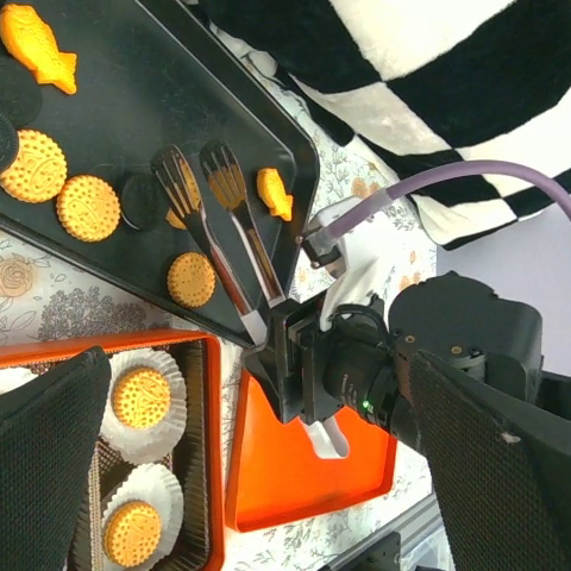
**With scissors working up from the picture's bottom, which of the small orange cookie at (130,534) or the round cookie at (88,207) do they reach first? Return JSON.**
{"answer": "the small orange cookie"}

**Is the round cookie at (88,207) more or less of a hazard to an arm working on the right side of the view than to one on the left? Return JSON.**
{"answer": "less"}

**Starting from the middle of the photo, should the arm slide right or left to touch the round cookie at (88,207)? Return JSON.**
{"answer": "left"}

